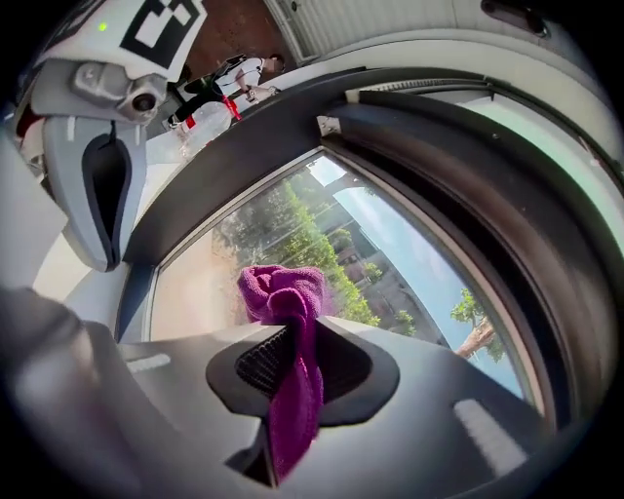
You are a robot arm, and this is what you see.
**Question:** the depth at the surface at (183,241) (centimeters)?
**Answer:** Approximately 32.2 cm

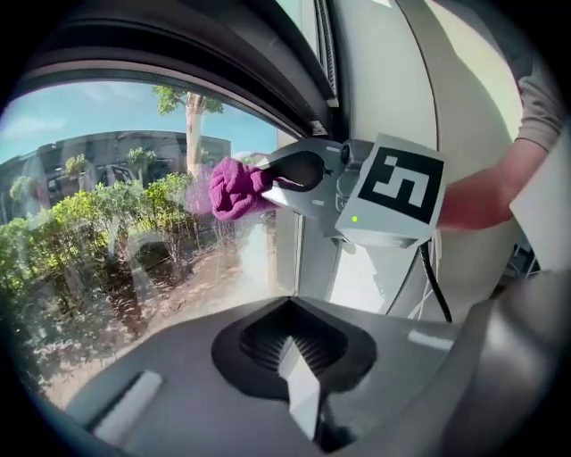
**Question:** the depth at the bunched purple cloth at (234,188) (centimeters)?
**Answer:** Approximately 13.8 cm

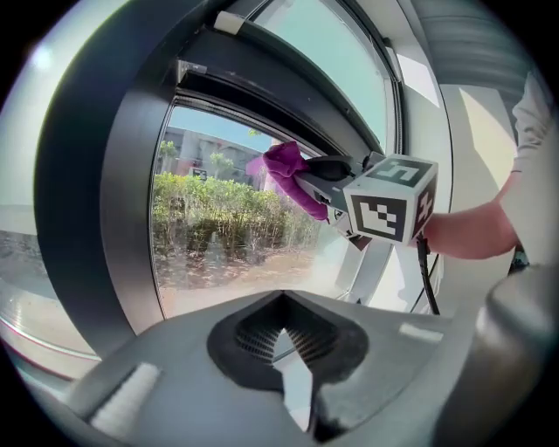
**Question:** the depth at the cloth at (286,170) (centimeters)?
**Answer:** Approximately 19.9 cm

